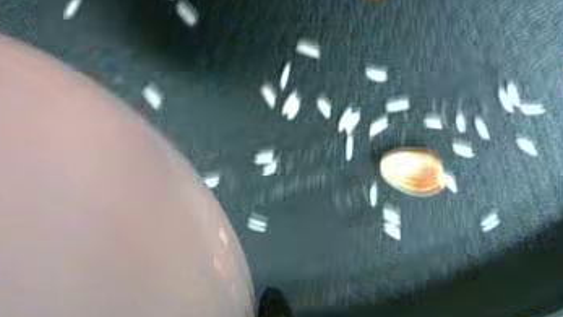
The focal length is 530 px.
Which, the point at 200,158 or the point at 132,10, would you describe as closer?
the point at 132,10

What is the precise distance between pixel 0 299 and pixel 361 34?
0.12 m

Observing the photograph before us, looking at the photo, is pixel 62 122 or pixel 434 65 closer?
pixel 62 122

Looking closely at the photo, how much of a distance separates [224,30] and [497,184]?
3.82 inches

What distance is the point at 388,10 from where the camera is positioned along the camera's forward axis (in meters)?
0.14

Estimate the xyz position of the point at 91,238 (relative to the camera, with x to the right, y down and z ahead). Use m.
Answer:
(-0.024, 0.010, 0.065)

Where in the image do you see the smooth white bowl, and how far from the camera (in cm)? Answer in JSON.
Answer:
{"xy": [4, 195], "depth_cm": 6.1}

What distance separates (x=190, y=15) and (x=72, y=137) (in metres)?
0.08

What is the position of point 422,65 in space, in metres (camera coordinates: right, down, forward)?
(0.040, -0.026, 0.151)

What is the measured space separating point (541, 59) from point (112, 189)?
0.13m

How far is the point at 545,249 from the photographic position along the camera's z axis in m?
0.18

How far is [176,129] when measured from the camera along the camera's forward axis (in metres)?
0.16

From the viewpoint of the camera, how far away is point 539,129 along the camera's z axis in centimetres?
16.0

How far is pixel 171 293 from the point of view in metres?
0.07

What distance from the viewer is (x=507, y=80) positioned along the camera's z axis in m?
0.15

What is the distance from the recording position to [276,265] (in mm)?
186

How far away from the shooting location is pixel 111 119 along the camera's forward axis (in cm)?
8.0

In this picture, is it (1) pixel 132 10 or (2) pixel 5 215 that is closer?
(2) pixel 5 215
